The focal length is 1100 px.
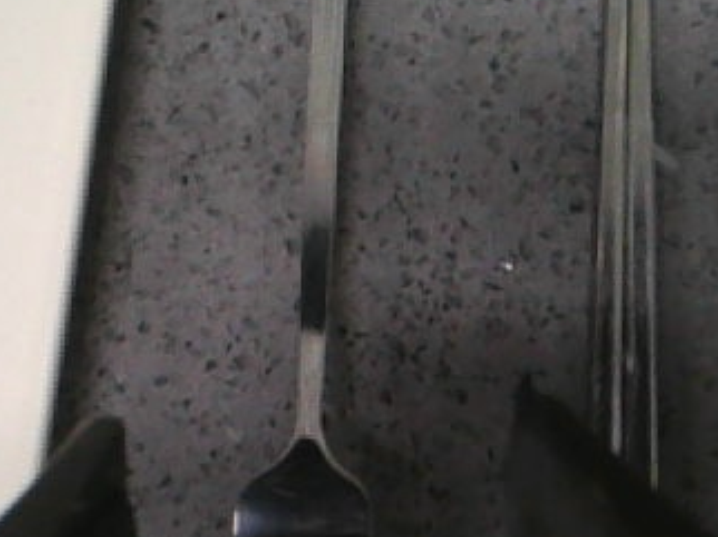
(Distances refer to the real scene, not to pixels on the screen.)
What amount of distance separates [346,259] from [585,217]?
4.7 centimetres

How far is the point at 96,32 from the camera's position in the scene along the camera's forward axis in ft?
0.68

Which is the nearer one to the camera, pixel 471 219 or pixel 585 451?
pixel 585 451

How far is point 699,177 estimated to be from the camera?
0.22 m

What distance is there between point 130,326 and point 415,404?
57mm

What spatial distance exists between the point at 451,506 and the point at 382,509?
13mm

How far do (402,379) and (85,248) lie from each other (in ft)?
0.22

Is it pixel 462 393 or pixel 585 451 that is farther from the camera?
pixel 462 393

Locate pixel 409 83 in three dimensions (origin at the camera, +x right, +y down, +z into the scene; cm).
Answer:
(1.0, -3.7, 22.0)

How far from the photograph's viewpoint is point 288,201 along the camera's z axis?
0.22 metres

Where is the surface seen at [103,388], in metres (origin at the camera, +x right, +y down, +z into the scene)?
(-0.049, 0.023, 0.211)

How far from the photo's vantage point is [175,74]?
220 millimetres

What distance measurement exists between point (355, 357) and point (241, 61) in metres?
0.06

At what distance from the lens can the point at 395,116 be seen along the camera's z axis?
0.719ft

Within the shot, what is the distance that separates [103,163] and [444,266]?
71 mm

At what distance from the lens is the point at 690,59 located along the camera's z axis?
8.72 inches

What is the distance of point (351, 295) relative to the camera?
21.4cm

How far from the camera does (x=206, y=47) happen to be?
0.22 m

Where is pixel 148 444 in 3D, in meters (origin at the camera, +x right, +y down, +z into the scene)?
(-0.040, 0.033, 0.209)

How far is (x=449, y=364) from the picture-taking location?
212mm

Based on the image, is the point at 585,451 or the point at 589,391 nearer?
the point at 585,451
